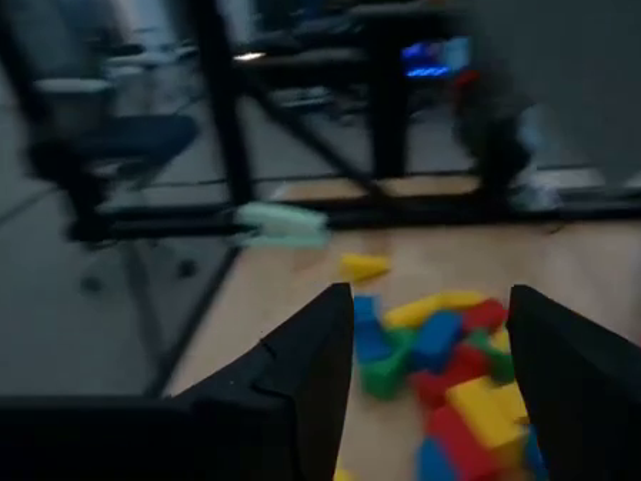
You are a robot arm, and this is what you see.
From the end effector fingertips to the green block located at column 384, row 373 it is 0.294 m.
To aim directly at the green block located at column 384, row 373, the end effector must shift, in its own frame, down.
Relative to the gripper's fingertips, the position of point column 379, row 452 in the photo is lower.
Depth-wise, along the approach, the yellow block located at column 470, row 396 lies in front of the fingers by 0.190 m.
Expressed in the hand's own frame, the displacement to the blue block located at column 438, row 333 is 0.041 m to the right, 0.182 m down and 0.263 m forward.
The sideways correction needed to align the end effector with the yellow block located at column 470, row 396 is 0.058 m to the right.
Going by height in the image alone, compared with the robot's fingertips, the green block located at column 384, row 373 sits lower.
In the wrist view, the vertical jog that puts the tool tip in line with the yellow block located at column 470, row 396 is 0.191 m down.
